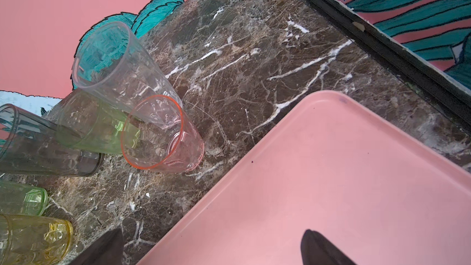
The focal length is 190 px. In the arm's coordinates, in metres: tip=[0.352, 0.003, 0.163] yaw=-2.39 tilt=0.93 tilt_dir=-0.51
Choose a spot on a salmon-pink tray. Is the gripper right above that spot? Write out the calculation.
Salmon-pink tray: pixel (336, 174)
Where the gripper would land: (256, 228)
Offset right in the image ≈ 0.096 m
Offset up in the image ≈ 0.053 m
Image right, in the arm's axes = (cos(yaw), sin(yaw)) = (cos(-2.39), sin(-2.39)) = (-0.731, -0.683)
Image up, in the arm's axes = (-sin(yaw), cos(yaw)) = (0.683, -0.731)
Move = offset right · image right + offset up · image up = 0.096 · (-0.731, -0.683) + 0.053 · (0.683, -0.731) = (-0.034, -0.104) m
New position = tip + move = (0.352, 0.003) + (-0.034, -0.104) = (0.318, -0.101) m
Length of the move = √((-0.034)² + (-0.104)²) = 0.109 m
Lined up (within 0.02 m)? 0.109 ≥ 0.02, so no
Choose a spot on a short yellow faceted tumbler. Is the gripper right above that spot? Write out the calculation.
Short yellow faceted tumbler: pixel (19, 244)
Where the gripper would land: (256, 228)
Offset right in the image ≈ -0.296 m
Offset up in the image ≈ -0.016 m
Image right, in the arm's axes = (cos(yaw), sin(yaw)) = (cos(-2.39), sin(-2.39)) = (-0.731, -0.683)
Image up, in the arm's axes = (-sin(yaw), cos(yaw)) = (0.683, -0.731)
Move = offset right · image right + offset up · image up = -0.296 · (-0.731, -0.683) + (-0.016) · (0.683, -0.731) = (0.205, 0.214) m
New position = tip + move = (0.352, 0.003) + (0.205, 0.214) = (0.557, 0.217) m
Length of the move = √(0.205² + 0.214²) = 0.296 m
Lined up (within 0.02 m)? 0.296 ≥ 0.02, so no
